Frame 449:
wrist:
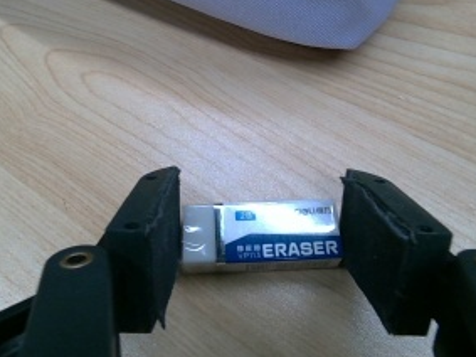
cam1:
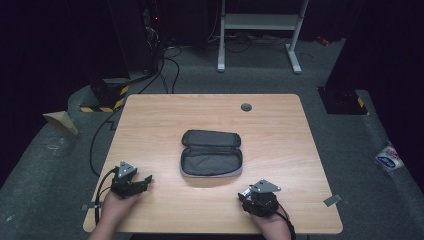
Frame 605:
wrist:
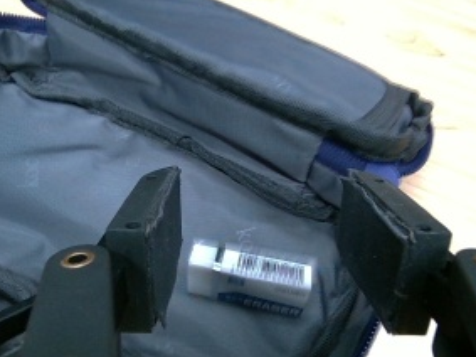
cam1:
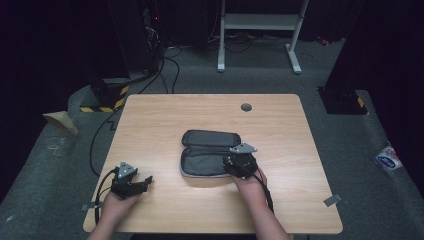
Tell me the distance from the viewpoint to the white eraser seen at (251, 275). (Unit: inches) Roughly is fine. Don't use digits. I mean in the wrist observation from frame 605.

Five inches.

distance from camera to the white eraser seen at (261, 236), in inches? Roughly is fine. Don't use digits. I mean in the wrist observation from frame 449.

Four inches.

